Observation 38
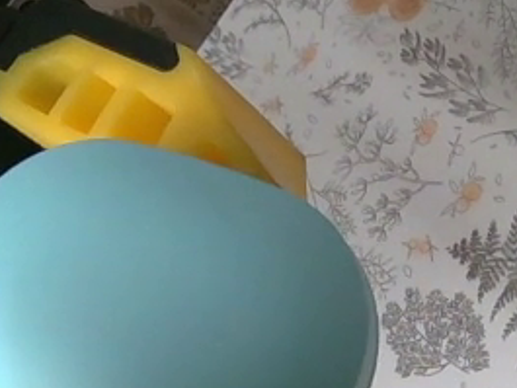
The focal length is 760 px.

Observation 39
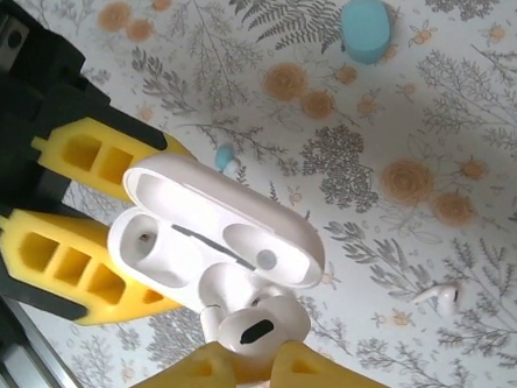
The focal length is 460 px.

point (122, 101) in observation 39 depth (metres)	0.462
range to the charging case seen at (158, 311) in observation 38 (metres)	0.094
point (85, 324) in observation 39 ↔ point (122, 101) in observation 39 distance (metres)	0.360
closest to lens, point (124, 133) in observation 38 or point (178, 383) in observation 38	point (178, 383) in observation 38
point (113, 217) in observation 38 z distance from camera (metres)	0.099
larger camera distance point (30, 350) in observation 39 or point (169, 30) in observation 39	point (169, 30) in observation 39
